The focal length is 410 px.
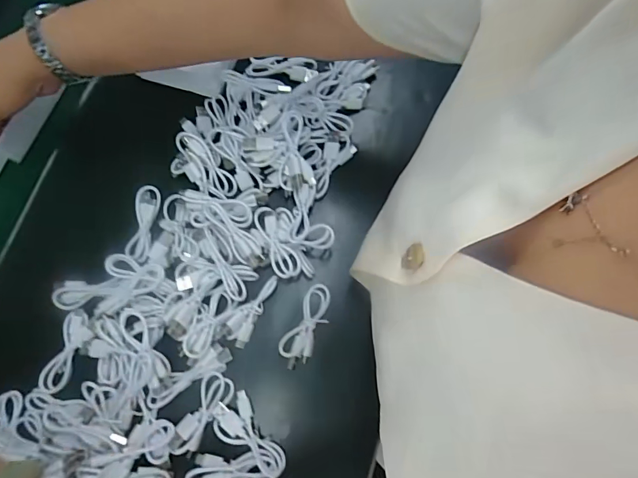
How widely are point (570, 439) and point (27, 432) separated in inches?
15.64

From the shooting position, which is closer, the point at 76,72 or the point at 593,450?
the point at 593,450

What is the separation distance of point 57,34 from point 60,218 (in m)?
0.340

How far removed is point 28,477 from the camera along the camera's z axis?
0.227 meters

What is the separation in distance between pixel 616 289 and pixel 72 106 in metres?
0.539

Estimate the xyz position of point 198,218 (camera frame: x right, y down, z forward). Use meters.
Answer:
(-0.114, -0.019, 0.380)

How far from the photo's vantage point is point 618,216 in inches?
6.71

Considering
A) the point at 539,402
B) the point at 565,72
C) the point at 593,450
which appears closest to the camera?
the point at 593,450

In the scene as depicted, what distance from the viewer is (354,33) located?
285 mm

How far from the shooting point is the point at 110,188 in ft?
1.874

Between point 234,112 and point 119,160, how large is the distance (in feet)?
0.764

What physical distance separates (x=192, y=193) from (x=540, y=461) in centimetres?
32.2

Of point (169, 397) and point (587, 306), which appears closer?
point (587, 306)

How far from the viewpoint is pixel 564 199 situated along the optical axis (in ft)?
0.648

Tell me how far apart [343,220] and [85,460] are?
1.245 feet

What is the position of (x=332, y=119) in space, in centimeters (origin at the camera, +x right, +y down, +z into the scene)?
(1.3, -12.1, 41.8)

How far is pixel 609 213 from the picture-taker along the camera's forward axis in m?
0.174

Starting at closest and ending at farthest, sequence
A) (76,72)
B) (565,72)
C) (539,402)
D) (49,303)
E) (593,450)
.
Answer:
(593,450) → (539,402) → (565,72) → (76,72) → (49,303)

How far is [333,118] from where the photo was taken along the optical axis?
0.418 meters

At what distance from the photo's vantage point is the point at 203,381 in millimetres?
353

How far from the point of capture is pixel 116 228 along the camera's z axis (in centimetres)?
60.7

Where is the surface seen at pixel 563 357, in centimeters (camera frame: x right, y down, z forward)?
(9.5, 4.7, 16.8)
